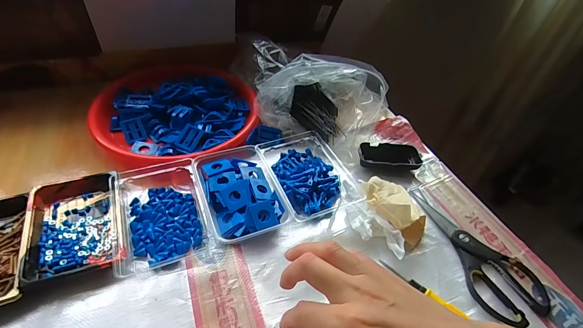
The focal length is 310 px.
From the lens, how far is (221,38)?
2.549 feet

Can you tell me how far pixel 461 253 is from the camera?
43.8cm

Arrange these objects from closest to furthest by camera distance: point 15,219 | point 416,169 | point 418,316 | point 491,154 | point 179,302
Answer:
point 418,316
point 179,302
point 15,219
point 416,169
point 491,154

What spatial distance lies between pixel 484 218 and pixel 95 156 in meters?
0.655

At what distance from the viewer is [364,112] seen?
1.961 feet

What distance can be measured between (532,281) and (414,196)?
0.620 feet

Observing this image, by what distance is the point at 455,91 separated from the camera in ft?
4.223

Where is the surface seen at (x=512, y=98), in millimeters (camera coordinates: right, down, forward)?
(872, -256, 1218)

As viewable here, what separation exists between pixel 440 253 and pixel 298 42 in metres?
0.601

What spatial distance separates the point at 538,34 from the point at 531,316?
1.032m

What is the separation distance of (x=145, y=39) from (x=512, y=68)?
121.6 cm

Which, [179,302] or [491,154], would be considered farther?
[491,154]

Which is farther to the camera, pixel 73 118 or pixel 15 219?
pixel 73 118

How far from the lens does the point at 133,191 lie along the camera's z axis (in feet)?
1.565

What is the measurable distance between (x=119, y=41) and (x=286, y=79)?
0.391 meters

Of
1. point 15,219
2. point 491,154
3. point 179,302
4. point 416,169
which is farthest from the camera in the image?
point 491,154

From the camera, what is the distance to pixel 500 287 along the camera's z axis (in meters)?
0.409

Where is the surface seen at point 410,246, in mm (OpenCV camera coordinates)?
(169, 118, 441)

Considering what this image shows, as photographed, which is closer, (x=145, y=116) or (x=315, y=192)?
(x=315, y=192)

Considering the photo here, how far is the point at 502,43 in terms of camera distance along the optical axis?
1.079 m

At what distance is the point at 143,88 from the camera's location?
2.345 ft

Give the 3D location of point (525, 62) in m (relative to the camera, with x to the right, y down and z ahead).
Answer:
(0.832, -0.360, 1.100)

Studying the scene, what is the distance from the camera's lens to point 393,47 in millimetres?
1332
